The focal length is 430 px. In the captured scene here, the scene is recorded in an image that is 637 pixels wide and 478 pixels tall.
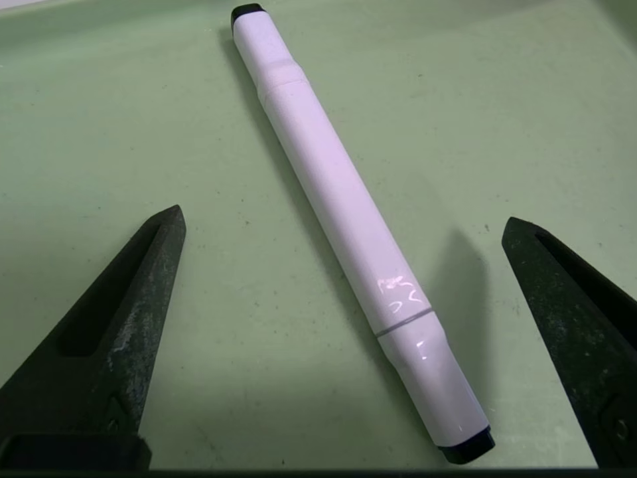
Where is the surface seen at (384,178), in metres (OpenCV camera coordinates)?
(0.021, -0.019, 0.138)

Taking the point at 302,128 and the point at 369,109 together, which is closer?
the point at 302,128

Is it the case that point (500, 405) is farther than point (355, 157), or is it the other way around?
point (355, 157)

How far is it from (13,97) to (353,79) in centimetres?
10.8

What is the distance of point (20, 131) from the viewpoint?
124 millimetres

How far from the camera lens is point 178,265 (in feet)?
0.386

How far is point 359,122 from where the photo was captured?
14.4 cm

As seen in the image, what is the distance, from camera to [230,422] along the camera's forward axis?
0.348 ft

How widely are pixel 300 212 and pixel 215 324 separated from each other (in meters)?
0.041

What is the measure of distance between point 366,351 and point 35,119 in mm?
119

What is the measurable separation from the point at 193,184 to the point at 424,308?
7.4cm

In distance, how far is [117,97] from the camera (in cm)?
13.3

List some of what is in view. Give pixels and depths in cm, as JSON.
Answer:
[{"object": "slim white marker pen", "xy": [344, 205], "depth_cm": 11.5}]

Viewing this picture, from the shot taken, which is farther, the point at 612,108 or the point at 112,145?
the point at 612,108

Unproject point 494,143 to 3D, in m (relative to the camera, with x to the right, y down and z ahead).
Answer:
(0.061, -0.033, 0.150)

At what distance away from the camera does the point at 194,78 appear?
140mm

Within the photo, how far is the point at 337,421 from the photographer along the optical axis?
11.0cm

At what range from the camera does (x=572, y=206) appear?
0.480 feet
